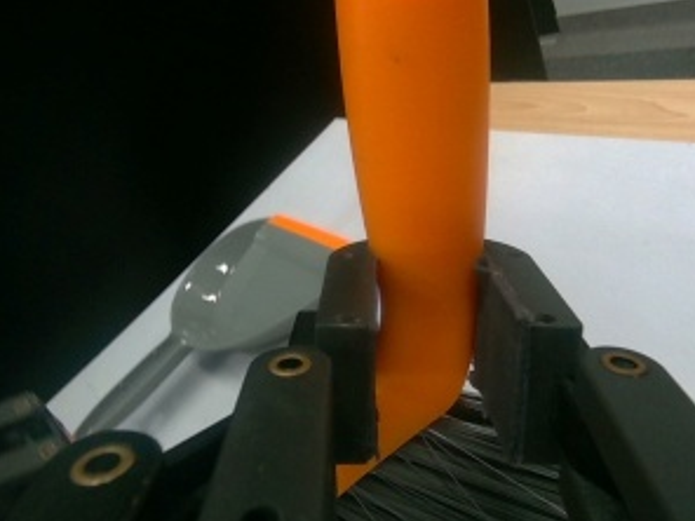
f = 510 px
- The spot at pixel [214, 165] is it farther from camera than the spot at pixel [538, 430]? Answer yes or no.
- Yes
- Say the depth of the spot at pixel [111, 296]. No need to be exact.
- 764 mm
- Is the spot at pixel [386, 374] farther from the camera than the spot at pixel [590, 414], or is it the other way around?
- The spot at pixel [386, 374]
